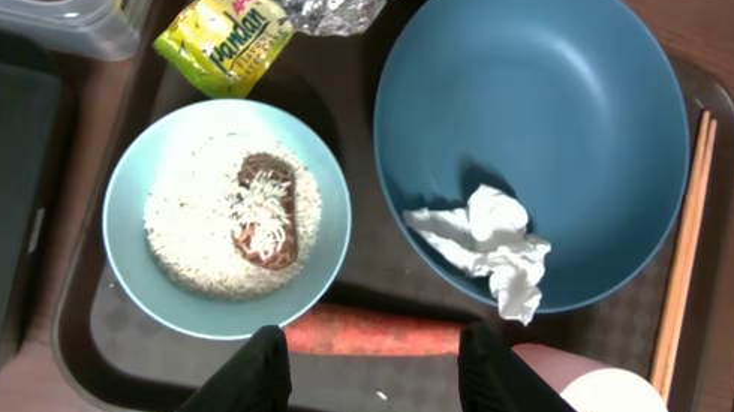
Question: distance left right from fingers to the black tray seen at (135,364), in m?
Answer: Left by 0.134 meters

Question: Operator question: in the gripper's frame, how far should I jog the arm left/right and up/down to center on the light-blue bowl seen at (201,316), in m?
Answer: Left by 0.089 meters; down by 0.103 meters

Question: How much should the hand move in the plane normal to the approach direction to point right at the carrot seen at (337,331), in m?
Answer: Left by 0.019 meters; down by 0.123 meters

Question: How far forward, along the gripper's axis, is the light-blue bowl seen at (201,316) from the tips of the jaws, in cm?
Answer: Approx. 12.3 centimeters

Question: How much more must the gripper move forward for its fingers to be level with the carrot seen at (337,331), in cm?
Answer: Approx. 13.4 centimeters

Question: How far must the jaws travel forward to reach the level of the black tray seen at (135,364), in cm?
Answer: Approx. 12.8 centimeters

